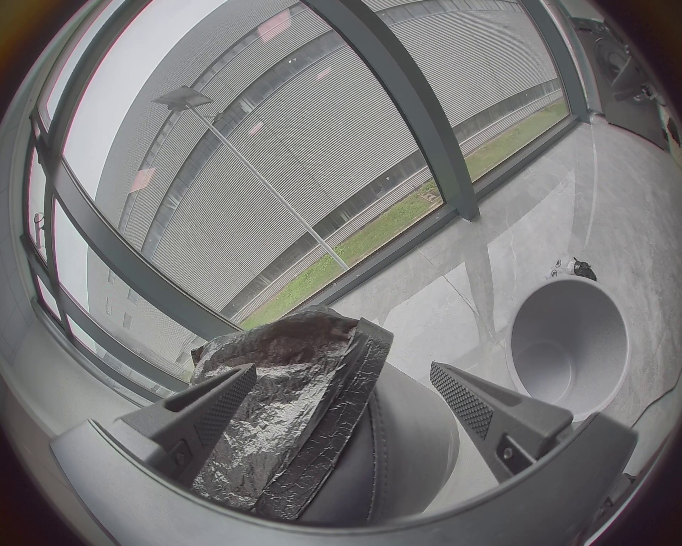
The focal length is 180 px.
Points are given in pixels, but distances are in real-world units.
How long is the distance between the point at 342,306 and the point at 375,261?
273 millimetres

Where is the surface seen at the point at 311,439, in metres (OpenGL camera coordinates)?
(-0.017, -0.097, -0.084)

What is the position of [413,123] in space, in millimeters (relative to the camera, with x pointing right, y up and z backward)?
(274, 562, -547)

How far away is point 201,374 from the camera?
13.8 cm

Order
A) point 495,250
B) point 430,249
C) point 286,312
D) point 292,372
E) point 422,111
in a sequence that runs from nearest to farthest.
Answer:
point 292,372
point 422,111
point 495,250
point 430,249
point 286,312

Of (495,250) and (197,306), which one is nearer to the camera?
(495,250)

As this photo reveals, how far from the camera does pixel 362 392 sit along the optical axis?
98 millimetres

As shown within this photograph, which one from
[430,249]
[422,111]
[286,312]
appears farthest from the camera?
[286,312]

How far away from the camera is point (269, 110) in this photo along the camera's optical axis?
50.1 cm

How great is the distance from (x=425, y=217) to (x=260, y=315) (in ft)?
3.467

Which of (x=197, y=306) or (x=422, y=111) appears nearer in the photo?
(x=422, y=111)

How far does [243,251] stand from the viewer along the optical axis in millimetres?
804

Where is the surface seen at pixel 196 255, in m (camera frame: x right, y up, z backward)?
(-0.721, 0.089, -0.771)

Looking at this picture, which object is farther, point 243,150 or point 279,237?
point 279,237

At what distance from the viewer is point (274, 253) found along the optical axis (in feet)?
2.739

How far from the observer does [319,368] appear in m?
0.115

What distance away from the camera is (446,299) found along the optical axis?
0.583 meters

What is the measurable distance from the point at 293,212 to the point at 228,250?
0.368m

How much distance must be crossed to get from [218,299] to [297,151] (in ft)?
2.867

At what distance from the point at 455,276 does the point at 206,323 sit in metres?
1.271

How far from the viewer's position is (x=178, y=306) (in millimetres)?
793

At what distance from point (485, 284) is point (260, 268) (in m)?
0.944

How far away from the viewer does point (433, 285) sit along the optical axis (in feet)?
2.150
